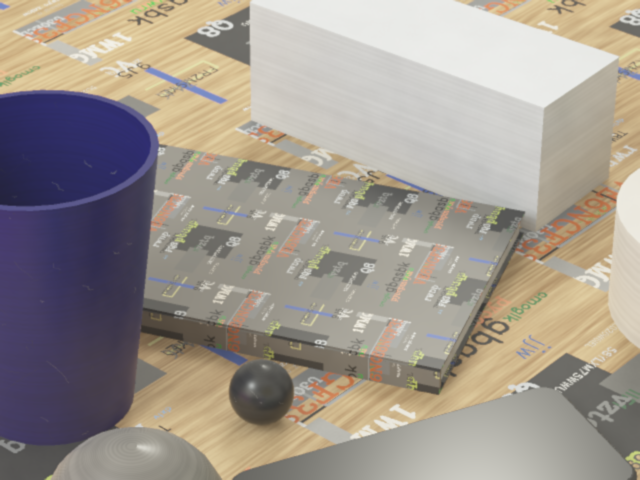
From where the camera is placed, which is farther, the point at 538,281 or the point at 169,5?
the point at 169,5

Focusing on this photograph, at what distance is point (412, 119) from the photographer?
101.5 centimetres

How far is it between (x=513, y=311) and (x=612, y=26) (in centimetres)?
28.0

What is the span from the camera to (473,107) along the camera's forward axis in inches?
38.91

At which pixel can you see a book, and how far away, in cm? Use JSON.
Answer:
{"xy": [320, 268], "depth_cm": 94.7}

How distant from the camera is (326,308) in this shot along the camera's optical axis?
92.1cm

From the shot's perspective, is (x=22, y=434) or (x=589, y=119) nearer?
(x=22, y=434)

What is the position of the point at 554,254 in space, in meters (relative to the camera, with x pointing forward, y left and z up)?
(0.981, -0.103, -0.006)

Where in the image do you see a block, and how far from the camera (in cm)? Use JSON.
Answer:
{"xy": [439, 97], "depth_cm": 99.9}

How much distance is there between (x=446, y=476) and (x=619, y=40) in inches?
15.48

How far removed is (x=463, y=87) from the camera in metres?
0.987

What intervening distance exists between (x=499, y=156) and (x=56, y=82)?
249 millimetres

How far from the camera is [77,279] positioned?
0.813m

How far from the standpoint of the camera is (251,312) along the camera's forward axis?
918 millimetres

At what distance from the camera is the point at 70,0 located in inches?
47.01

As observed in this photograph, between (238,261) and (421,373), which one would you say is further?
(238,261)

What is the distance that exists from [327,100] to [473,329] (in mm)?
165

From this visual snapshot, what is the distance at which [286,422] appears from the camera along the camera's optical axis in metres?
0.875

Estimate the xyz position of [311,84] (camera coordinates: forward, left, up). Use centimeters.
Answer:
(104.6, 0.4, 7.3)
